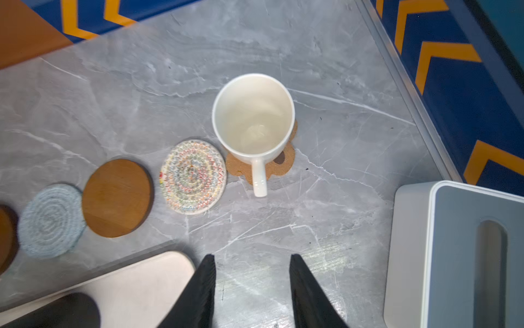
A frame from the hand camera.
[INFO] fingertip-to-paw coaster at pixel (238,167) distance: 18.7 centimeters
[INFO] the white mug at pixel (252,113) target offset from the fingertips: Left: 0.1 centimeters, up: 2.9 centimeters, forward: 17.8 centimeters
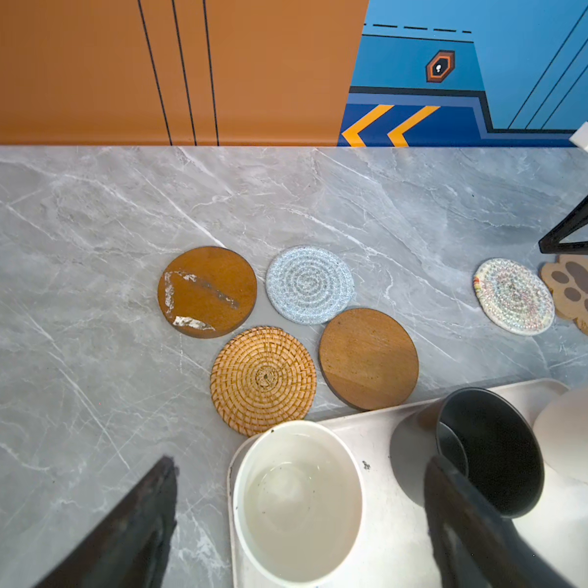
[INFO] fingertip-to-rattan coaster at pixel (263,378) distance: 25.0 centimeters
[INFO] the light blue cup at pixel (300,501) target offset from the fingertips: Right: 0.1 centimeters, down: 19.9 centimeters, forward: 12.0 centimeters
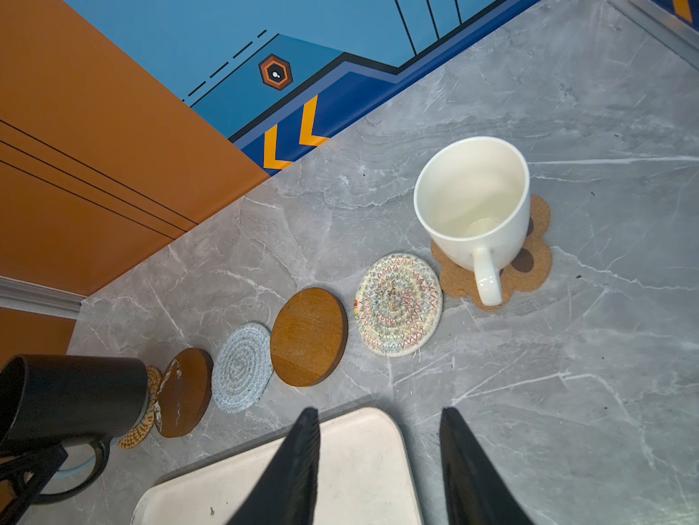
[INFO] fingertip-to-black mug at pixel (61,399) distance: 35.2 centimeters
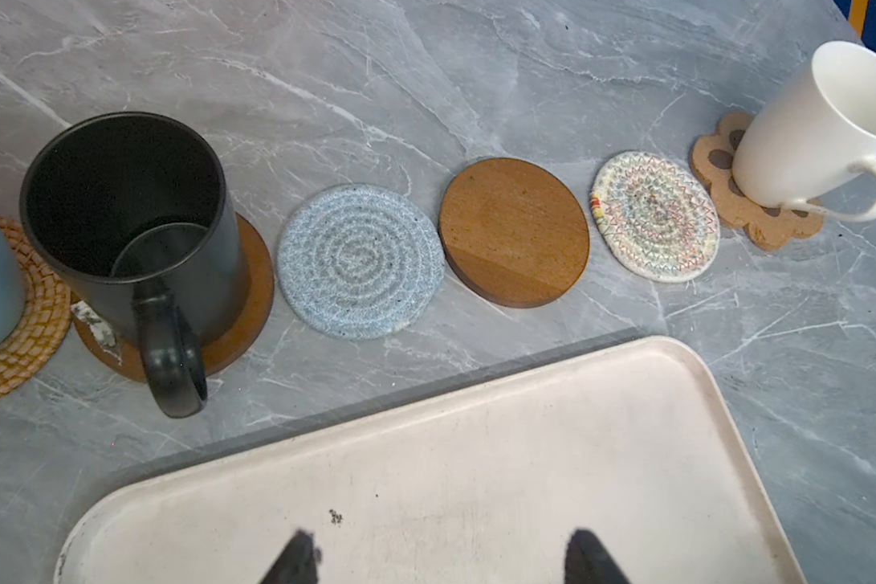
[INFO] fingertip-to-paw coaster at pixel (769,226) distance: 43.4 centimeters
